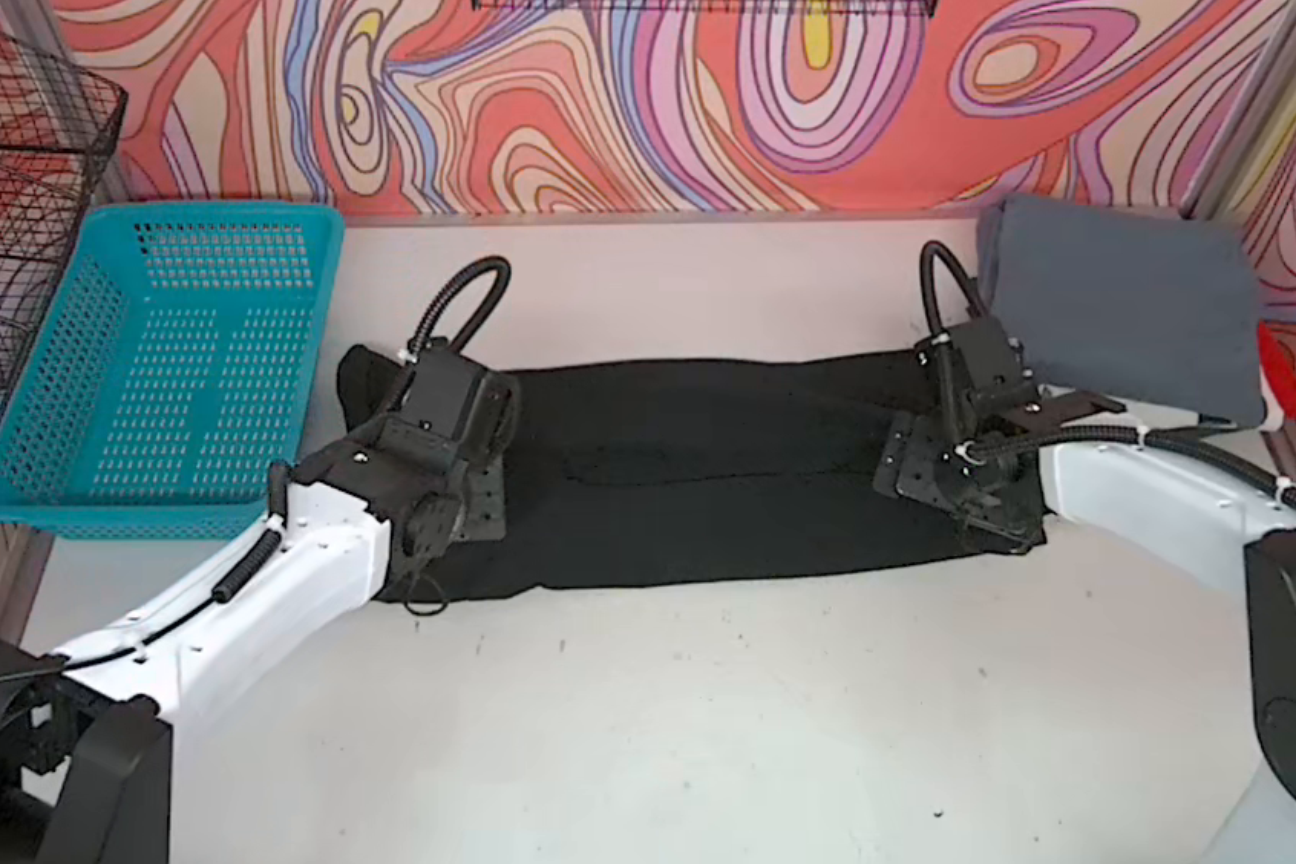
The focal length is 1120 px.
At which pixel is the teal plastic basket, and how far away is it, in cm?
(158, 369), 111.2 cm
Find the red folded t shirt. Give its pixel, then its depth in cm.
(1281, 369), 113.0 cm
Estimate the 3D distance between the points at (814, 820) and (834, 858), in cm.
3.0
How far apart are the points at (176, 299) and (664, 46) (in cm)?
56.4
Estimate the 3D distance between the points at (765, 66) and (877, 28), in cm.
11.7
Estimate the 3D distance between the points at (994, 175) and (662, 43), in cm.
42.0
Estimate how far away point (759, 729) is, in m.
0.885
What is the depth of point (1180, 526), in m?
0.586
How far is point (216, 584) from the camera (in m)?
0.524
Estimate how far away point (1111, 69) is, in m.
1.155
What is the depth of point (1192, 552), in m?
0.581
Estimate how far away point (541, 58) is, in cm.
113.2
